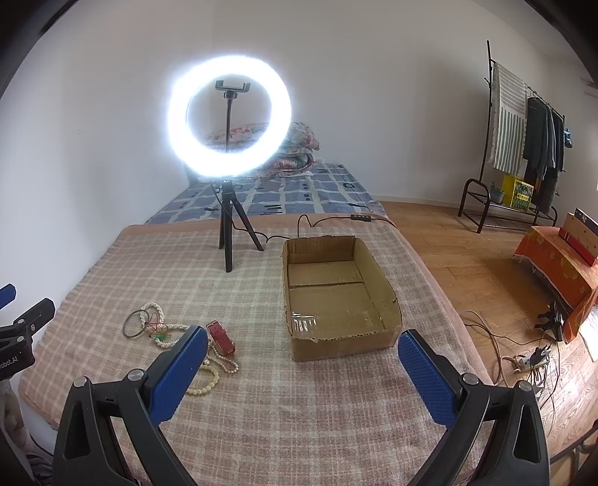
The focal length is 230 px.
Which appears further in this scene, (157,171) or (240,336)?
(157,171)

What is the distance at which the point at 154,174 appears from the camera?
2.808ft

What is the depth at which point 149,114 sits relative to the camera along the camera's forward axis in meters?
0.710

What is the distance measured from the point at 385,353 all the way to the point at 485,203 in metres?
1.741

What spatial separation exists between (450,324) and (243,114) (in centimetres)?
174.0

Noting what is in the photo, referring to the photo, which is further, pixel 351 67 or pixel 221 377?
pixel 351 67

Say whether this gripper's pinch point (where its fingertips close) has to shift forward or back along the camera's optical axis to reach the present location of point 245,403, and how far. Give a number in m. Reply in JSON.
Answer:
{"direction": "forward", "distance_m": 0.134}

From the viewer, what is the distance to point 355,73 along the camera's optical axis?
1.276 metres

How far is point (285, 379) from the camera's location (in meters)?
0.297

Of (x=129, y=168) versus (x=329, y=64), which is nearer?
(x=129, y=168)

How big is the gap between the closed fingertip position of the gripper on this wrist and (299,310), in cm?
27.9

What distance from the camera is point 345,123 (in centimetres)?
152.0

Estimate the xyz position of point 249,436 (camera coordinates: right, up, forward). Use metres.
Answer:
(-0.065, -0.223, 0.223)

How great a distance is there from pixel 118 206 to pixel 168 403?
35.13 inches

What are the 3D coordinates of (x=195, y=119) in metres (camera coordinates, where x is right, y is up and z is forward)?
(-0.686, 0.913, 1.176)

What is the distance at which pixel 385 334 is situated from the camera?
0.958 ft

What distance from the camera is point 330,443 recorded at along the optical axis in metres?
0.216

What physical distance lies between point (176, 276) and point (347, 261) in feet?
1.332

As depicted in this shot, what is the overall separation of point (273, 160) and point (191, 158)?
0.889 metres

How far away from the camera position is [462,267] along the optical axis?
1067mm

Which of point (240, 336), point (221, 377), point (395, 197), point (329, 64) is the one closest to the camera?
point (221, 377)

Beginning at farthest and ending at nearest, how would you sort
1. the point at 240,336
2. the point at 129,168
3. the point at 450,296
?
1. the point at 450,296
2. the point at 129,168
3. the point at 240,336

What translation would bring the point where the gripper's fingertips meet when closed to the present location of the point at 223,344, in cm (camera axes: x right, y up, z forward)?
(-11.3, -8.4, 17.5)

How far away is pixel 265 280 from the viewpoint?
0.483 m

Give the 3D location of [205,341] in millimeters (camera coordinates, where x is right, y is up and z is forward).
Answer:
(-47, -40, 101)

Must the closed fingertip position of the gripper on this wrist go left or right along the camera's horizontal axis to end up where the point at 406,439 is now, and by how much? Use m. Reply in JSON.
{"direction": "right", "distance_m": 0.136}

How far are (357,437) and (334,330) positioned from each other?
0.590 feet
